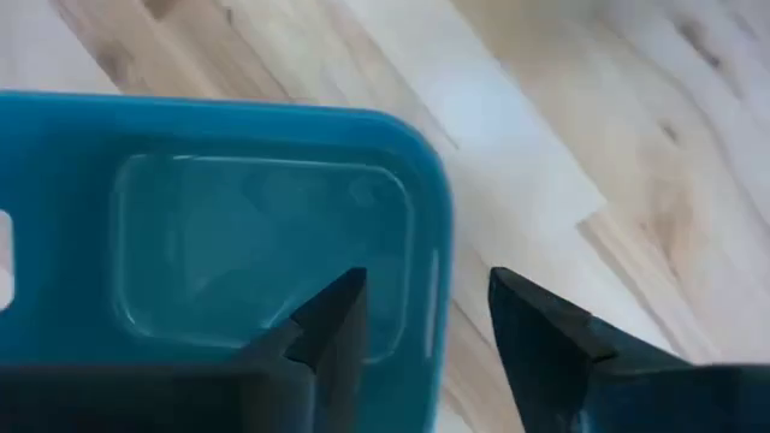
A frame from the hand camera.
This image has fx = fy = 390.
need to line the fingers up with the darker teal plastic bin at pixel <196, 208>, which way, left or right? Left
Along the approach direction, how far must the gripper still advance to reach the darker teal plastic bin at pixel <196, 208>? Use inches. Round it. 4 inches
